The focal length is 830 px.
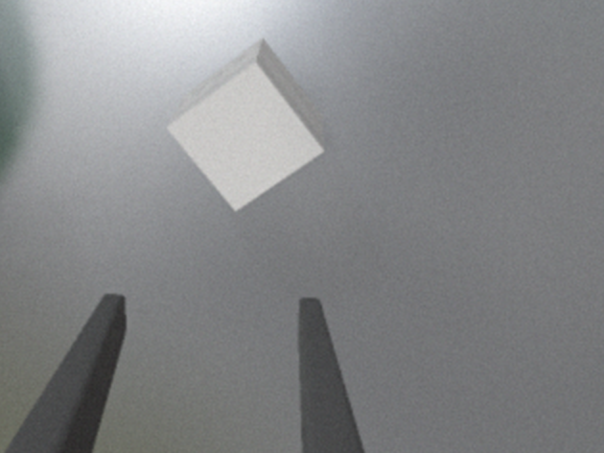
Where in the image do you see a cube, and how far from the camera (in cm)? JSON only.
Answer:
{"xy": [248, 125], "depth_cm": 23.8}

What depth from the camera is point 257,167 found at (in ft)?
0.798

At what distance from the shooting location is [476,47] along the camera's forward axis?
259mm

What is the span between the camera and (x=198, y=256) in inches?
11.53

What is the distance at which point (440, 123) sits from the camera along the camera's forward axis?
27.0 cm

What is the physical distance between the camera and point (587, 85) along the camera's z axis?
264 millimetres

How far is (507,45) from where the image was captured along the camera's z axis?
0.259 meters

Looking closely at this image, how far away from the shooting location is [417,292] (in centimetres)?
29.7

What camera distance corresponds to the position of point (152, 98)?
0.880ft
